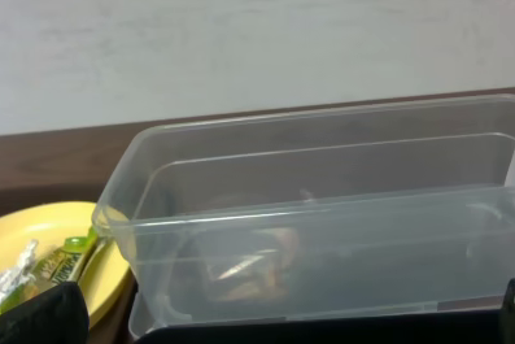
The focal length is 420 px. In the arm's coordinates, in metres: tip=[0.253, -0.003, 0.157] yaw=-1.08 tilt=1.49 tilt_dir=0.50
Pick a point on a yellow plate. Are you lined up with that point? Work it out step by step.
Yellow plate: pixel (51, 222)
Where the gripper would land, going straight down: below the image
Offset right in the image ~ -0.245 m
Offset up in the image ~ 0.257 m
Image right, in the arm's axes = (cos(yaw), sin(yaw)) = (cos(-1.08), sin(-1.08)) = (0.471, -0.882)
Image up, in the arm's axes = (-sin(yaw), cos(yaw)) = (0.882, 0.471)
Move = offset right * image right + offset up * image up = -0.245 * (0.471, -0.882) + 0.257 * (0.882, 0.471) = (0.111, 0.337) m
Goal = tip + move = (0.253, -0.003) + (0.111, 0.337) = (0.364, 0.334) m
Length of the move = sqrt(0.111**2 + 0.337**2) = 0.355 m
Lined up (within 0.02 m)? 0.355 >= 0.02, so no
